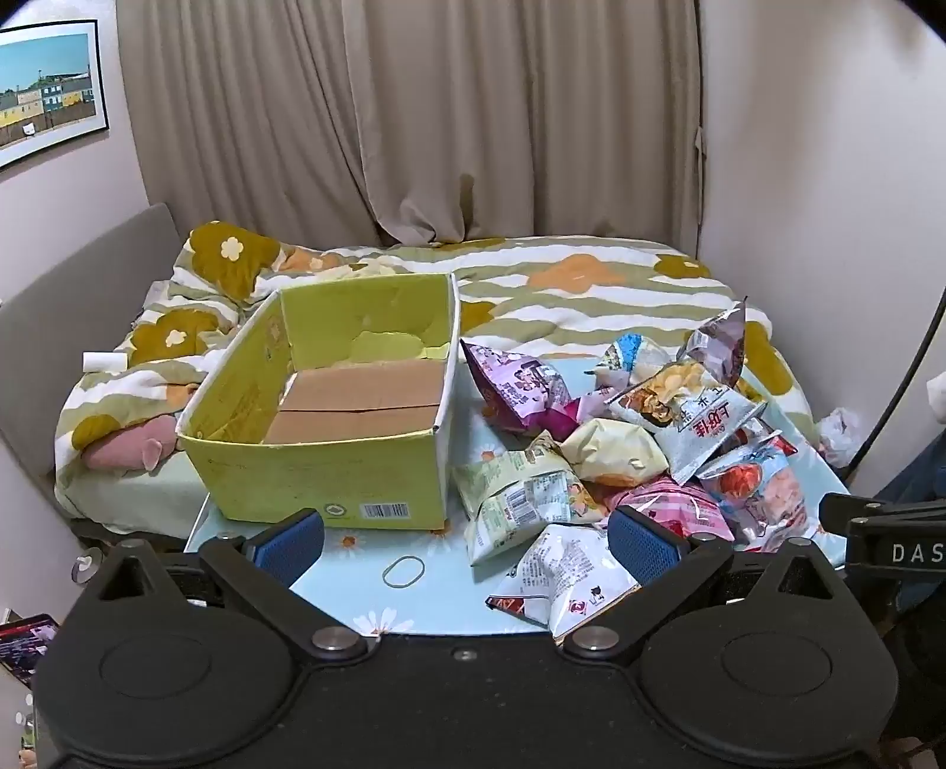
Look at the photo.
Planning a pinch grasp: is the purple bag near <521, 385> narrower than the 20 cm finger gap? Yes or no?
Yes
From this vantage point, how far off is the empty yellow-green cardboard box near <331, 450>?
About 32.5 cm
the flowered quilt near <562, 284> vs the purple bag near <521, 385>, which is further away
The flowered quilt
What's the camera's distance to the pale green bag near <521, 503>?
About 35.1 cm
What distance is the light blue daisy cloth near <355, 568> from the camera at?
About 37.6 cm
